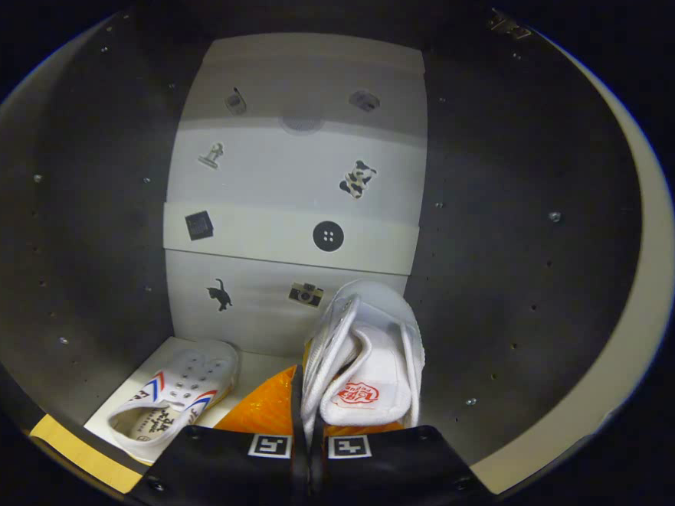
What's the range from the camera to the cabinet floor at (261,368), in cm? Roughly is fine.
30 cm.
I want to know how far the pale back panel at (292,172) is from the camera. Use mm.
294 mm.
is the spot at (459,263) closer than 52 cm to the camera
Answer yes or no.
Yes.
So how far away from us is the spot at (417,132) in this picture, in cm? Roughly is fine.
30 cm.
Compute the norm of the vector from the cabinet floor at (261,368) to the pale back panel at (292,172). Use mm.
299 mm.
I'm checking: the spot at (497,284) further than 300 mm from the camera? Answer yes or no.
No.
